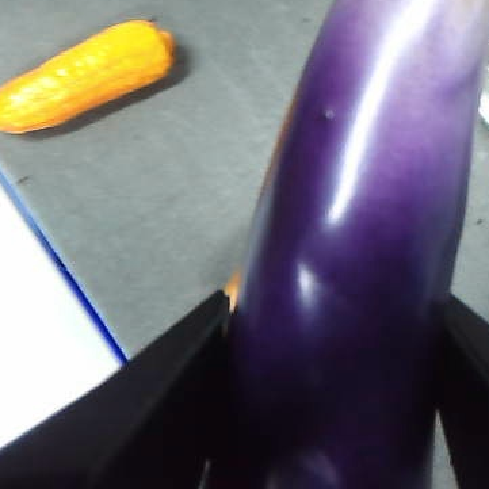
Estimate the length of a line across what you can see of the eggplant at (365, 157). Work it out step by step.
True size: about 3.2 cm
Opposite edges: (279, 143), (468, 175)
Size in pixels = sqrt((468 - 279)^2 + (175 - 143)^2) = 192 px
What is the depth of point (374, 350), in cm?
8.9
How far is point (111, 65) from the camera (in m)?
0.43
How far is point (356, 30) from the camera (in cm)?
10.2
